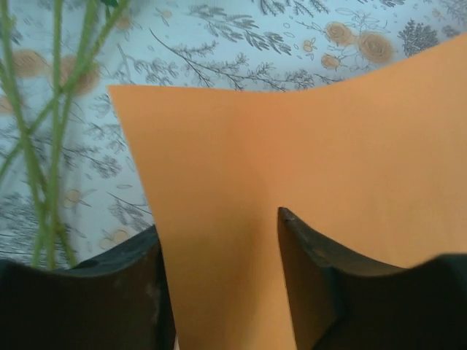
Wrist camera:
On which side, left or right, of the fingers is the orange sheet seen at (292, 146)?
A) left B) right
Answer: B
How far ahead of the fingertips is the orange sheet seen at (292, 146), measured along the gripper's pointing direction?
A) 28.7 centimetres B) 4.6 centimetres C) 15.6 centimetres D) 8.5 centimetres
Answer: D
